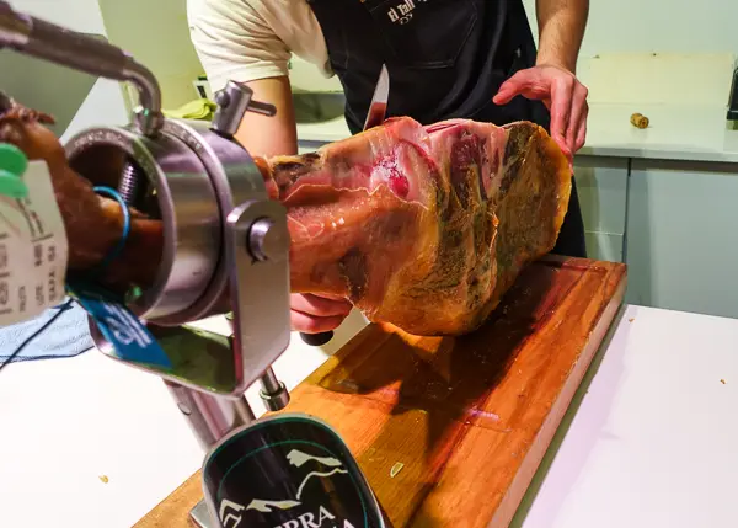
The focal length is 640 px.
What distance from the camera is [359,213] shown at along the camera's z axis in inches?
25.4

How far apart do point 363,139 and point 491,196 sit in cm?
22

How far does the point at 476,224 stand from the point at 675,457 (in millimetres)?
340

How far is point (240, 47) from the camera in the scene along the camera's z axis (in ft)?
3.92

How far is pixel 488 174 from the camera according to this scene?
803 mm

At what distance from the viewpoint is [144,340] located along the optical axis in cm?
39

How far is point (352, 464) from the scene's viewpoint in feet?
1.66

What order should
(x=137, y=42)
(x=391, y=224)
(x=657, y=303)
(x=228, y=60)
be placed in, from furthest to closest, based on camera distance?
(x=137, y=42) > (x=657, y=303) > (x=228, y=60) > (x=391, y=224)

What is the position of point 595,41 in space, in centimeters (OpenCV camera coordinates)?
(69, -67, 192)

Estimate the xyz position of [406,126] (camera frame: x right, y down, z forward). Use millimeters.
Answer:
(41, -152, 700)

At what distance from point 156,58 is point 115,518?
1.93m

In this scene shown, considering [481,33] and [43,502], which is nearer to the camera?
[43,502]

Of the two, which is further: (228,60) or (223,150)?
(228,60)

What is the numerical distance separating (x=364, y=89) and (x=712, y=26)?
1088mm

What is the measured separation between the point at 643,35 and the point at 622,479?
1569 mm

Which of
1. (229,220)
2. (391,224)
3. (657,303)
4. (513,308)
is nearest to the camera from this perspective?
(229,220)

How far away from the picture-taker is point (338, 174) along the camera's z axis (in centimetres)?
64

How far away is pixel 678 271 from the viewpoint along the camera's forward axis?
5.42 feet

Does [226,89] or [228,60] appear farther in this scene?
[228,60]

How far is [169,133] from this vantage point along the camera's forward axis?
1.37 ft

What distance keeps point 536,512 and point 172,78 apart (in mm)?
2154

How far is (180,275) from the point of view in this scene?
392 millimetres

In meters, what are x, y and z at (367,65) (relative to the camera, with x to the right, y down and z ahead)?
(0.00, -0.40, 1.27)
